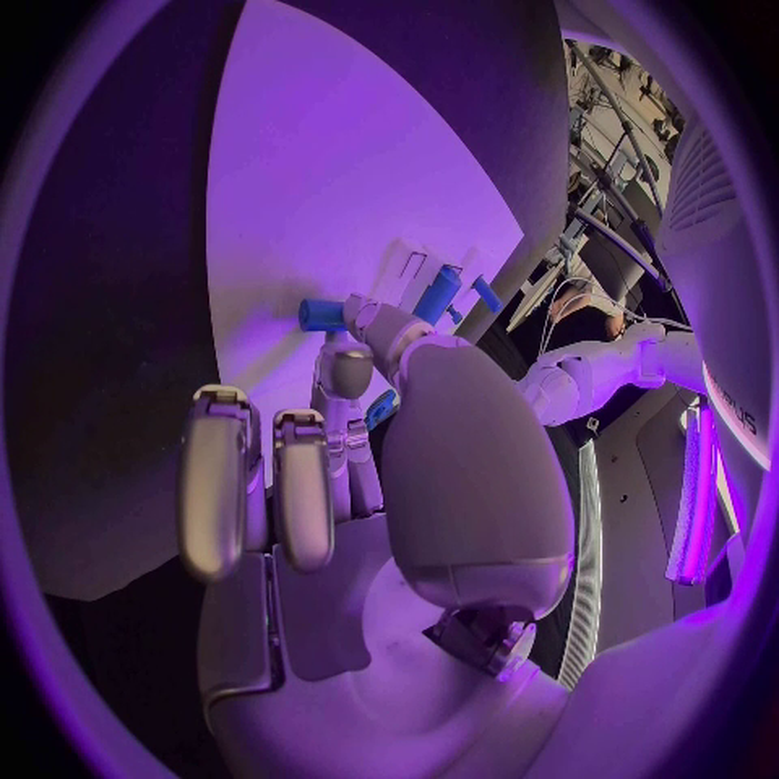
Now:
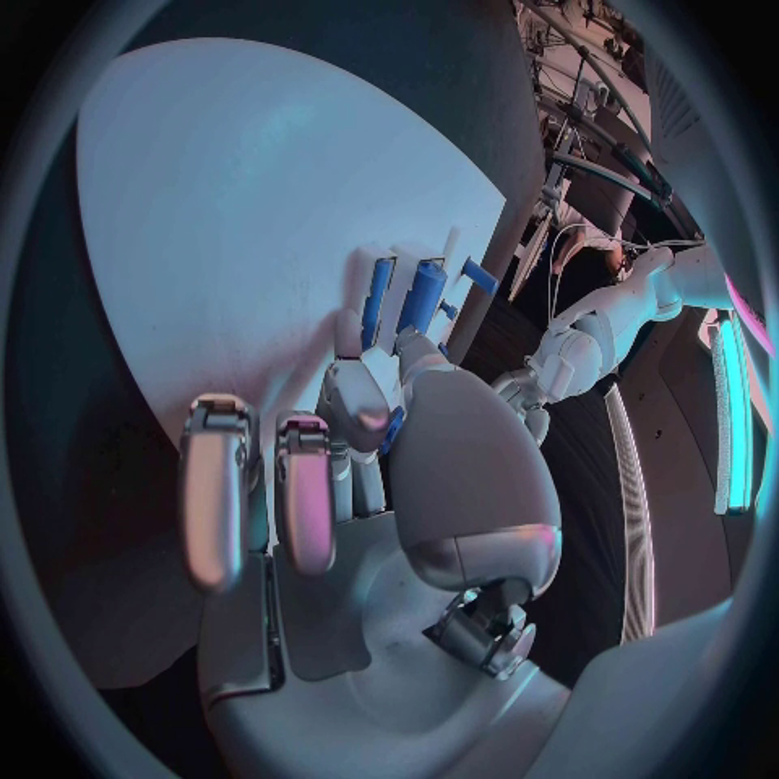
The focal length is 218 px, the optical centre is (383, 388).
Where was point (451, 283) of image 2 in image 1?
[463, 292]
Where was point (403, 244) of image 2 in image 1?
[432, 246]
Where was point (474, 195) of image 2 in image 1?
[496, 225]
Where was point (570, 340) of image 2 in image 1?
[553, 375]
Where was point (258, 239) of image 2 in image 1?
[335, 201]
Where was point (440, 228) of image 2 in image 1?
[463, 243]
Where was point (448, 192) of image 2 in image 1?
[476, 216]
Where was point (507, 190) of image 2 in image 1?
[526, 229]
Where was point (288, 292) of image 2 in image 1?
[341, 251]
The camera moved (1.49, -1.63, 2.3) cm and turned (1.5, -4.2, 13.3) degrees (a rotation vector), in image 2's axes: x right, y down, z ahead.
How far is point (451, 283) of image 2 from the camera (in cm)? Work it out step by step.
Match in image 1: (463, 292)
Lens distortion: too large to triangulate
Estimated depth ~ 22.3 cm
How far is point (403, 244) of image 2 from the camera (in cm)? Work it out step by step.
Match in image 1: (432, 246)
Lens distortion: too large to triangulate
Estimated depth ~ 13.2 cm
